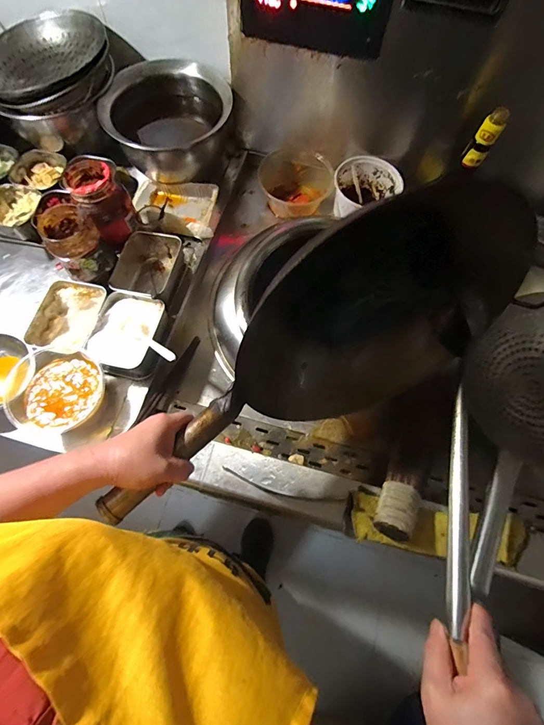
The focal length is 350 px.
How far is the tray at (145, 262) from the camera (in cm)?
67.3
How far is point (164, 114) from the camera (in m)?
0.678
